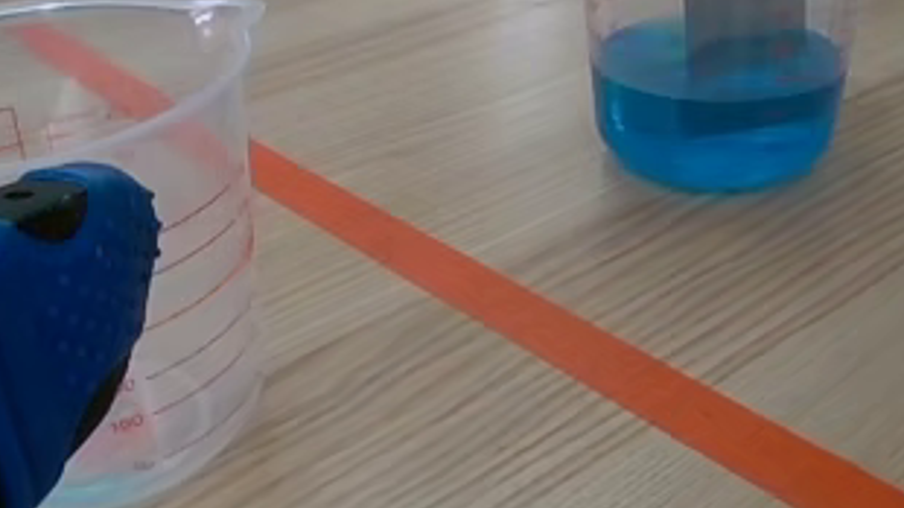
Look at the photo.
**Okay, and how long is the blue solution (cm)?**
Approximately 7.2 cm

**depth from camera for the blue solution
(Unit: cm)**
Approximately 33.7 cm

